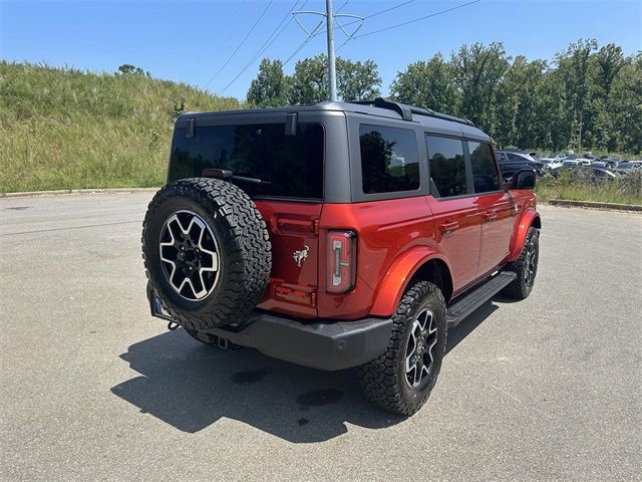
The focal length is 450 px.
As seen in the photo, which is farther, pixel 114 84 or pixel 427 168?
pixel 114 84

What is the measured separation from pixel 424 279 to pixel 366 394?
0.95m

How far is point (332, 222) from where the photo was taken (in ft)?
8.45

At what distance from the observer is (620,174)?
19.2 metres

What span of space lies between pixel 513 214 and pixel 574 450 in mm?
2926

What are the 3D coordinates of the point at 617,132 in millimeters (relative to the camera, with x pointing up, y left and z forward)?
(17021, -46357, 70688)

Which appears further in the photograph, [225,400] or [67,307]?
[67,307]

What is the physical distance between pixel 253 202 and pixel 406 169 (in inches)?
45.2

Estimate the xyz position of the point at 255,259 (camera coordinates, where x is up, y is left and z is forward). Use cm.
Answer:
(-11, 38, 260)

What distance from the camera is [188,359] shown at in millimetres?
3854

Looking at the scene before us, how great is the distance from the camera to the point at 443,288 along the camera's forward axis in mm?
3625

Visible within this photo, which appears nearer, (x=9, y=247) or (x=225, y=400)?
(x=225, y=400)

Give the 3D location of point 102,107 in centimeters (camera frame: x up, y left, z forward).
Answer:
(698, 1146, 2373)

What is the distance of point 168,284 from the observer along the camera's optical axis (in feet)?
9.59

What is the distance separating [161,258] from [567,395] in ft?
10.00

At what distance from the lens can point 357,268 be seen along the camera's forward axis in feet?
8.61

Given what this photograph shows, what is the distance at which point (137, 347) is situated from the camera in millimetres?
4074

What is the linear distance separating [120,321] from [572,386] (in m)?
4.18

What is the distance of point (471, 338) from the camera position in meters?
4.40

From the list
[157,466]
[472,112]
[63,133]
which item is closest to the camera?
[157,466]

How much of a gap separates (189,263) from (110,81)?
28.5 metres

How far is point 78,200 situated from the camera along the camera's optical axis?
15.4 metres

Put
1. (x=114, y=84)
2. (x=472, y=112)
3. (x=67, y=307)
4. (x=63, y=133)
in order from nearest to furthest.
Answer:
(x=67, y=307), (x=63, y=133), (x=114, y=84), (x=472, y=112)
